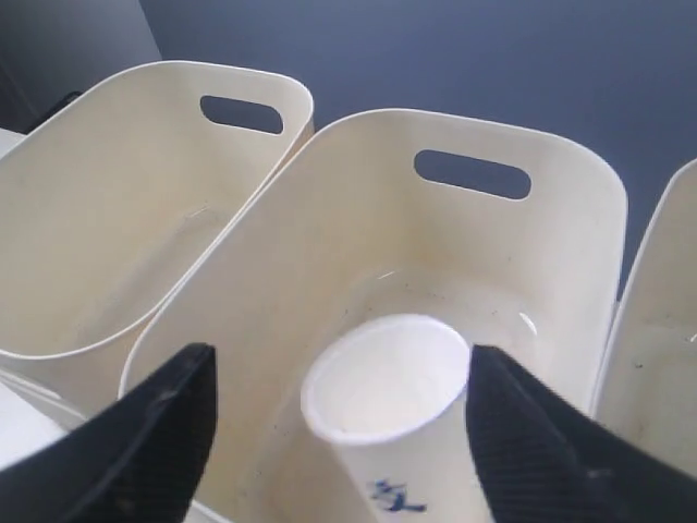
Input: Which has the larger depth value, the spot at 233,427 or the spot at 119,40?
Output: the spot at 119,40
Input: Using depth, how far is the spot at 691,437 from the spot at 233,427?
Output: approximately 26.6 cm
Input: What's the range from the camera to the spot at 335,165?
Output: approximately 34.4 cm
